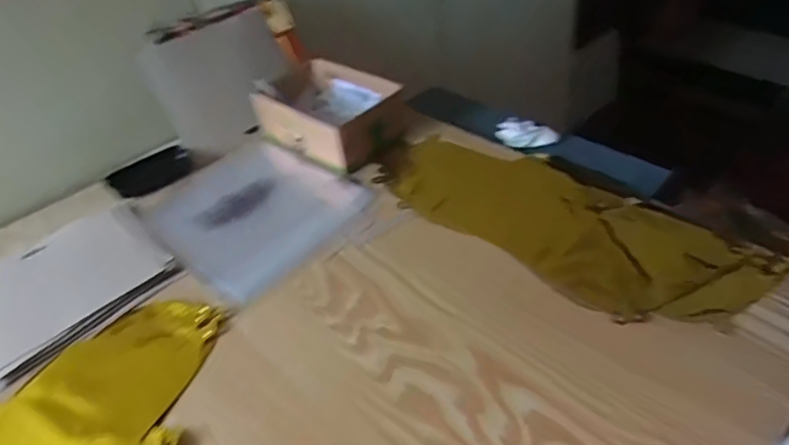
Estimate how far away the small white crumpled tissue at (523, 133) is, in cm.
73.6
